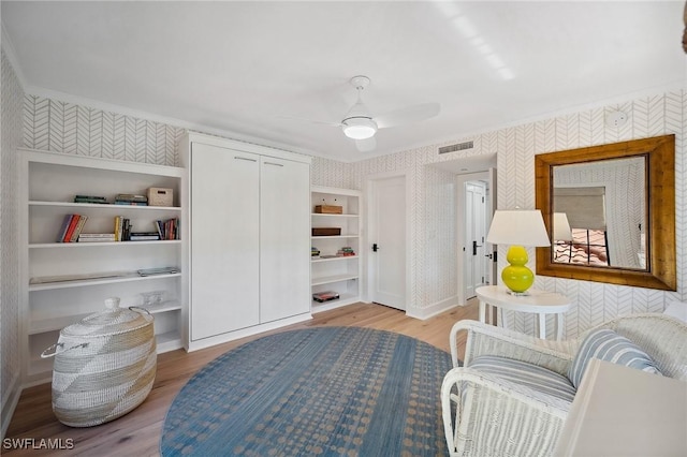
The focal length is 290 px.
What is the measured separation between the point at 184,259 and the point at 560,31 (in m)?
3.40

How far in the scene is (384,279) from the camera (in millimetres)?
4496

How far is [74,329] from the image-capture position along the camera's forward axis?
6.00 feet

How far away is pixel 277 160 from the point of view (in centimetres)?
343

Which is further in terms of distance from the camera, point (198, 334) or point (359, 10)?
point (198, 334)

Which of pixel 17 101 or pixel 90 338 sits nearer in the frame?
pixel 90 338

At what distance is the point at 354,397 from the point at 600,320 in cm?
227

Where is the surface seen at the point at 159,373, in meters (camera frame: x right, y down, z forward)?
(-1.55, 1.23, 2.41)

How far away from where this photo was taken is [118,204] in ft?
8.41

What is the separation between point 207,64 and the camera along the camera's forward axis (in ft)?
6.55

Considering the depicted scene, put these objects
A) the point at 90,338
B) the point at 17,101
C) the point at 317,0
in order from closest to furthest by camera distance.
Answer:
the point at 317,0, the point at 90,338, the point at 17,101

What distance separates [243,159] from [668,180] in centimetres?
374

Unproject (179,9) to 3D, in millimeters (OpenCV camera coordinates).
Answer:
(-856, -1148, 1495)

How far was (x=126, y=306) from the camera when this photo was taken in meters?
2.81

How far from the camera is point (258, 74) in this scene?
6.93 feet

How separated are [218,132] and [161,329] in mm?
2263

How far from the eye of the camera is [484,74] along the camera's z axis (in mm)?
2098

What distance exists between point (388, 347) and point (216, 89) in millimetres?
2830

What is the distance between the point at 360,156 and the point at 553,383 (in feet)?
12.2

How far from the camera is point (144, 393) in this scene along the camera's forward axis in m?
1.97

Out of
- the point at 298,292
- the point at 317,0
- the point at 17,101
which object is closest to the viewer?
the point at 317,0

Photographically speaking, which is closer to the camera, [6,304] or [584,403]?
[584,403]

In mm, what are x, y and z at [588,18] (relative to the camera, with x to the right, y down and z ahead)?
(1323, -1132, 1542)
